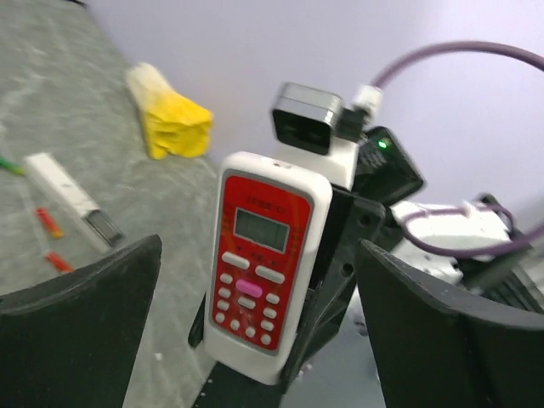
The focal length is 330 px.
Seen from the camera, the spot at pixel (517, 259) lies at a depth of 43 cm.
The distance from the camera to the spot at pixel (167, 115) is 60 cm.
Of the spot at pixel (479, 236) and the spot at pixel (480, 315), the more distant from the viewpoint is the spot at pixel (479, 236).
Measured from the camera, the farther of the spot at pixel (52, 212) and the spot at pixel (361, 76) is the spot at pixel (361, 76).
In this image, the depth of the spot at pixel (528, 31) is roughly 58 cm.
